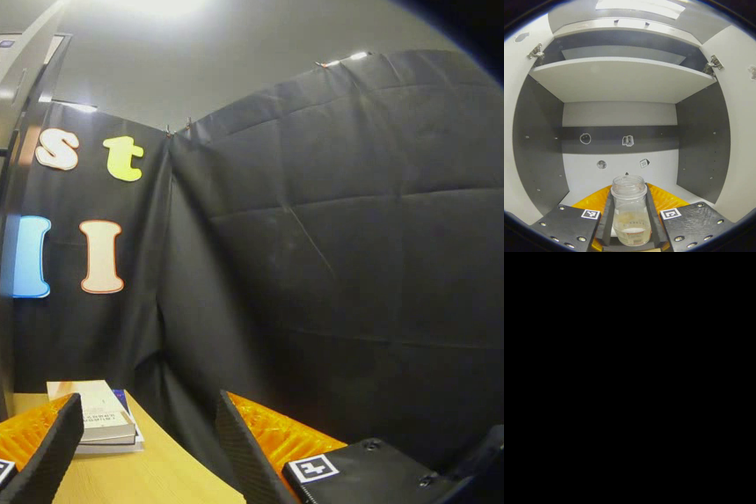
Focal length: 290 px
- the spot at x=70, y=308 depth: 766mm
- nearer of the spot at x=117, y=202 and the spot at x=30, y=293: the spot at x=30, y=293
- camera proximity the spot at x=177, y=465 vs the spot at x=108, y=126: the spot at x=177, y=465
- estimated depth of the spot at x=121, y=297: 956mm
